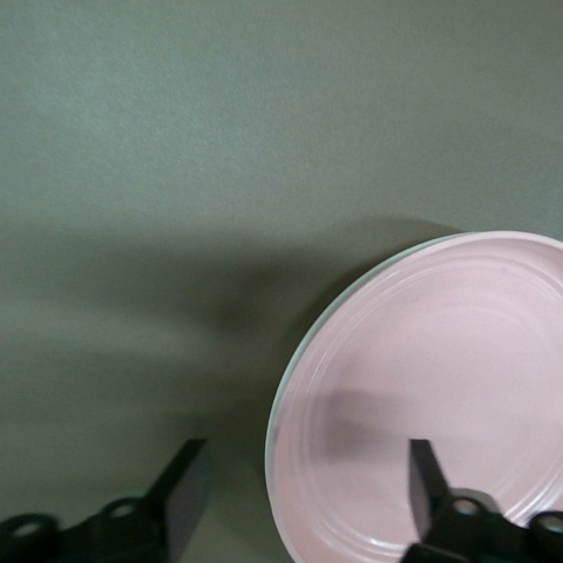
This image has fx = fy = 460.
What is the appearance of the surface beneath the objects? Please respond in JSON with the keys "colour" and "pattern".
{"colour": "grey-green", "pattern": "plain"}
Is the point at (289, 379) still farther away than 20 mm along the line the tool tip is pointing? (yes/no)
Yes.
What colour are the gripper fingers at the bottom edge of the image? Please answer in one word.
Black
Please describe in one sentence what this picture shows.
The picture shows a pink plate stacked on a pale plate, resting on a plain surface, with two gripper fingers visible at the lower edge.
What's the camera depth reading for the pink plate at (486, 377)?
240 mm.
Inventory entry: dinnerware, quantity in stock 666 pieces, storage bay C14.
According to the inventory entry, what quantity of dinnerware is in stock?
The quantity in stock is 666 pieces.
